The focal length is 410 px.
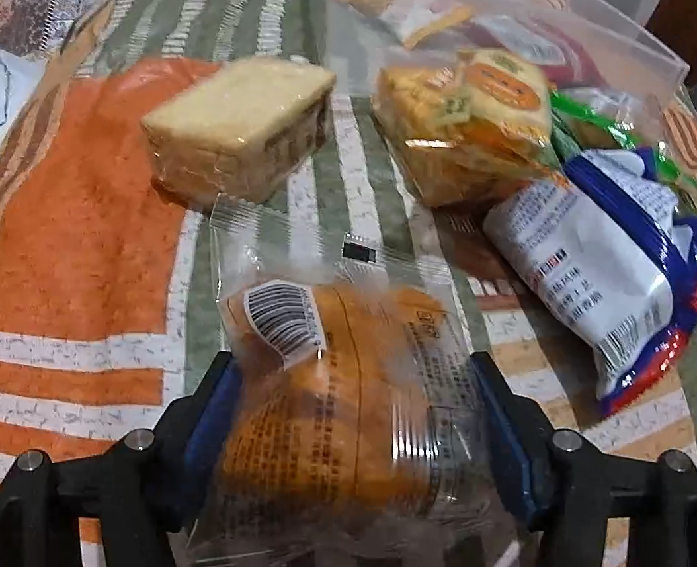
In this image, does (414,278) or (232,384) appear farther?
(414,278)

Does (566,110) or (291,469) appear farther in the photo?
(566,110)

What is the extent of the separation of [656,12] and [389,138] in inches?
95.00

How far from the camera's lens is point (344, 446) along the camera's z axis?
79mm

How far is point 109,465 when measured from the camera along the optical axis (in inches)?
2.55

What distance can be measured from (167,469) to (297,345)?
0.128ft

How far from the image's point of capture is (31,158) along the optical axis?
18.3cm

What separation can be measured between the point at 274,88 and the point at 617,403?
174 mm

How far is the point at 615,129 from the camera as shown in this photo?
0.165 meters

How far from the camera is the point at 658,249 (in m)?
0.100

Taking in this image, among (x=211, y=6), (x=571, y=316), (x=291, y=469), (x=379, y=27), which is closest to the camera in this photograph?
(x=291, y=469)

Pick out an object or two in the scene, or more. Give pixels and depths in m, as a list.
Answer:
- patchwork bedspread [77,239]: 0.147 m

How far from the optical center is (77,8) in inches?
22.12

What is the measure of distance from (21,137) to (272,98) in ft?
0.636

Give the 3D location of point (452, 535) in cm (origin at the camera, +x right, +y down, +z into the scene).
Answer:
(2.9, 7.3, 9.9)

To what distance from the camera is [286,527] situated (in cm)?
7.9

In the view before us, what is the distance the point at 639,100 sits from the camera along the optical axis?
6.41 inches

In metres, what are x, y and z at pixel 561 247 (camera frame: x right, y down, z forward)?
(0.074, -0.012, 0.127)
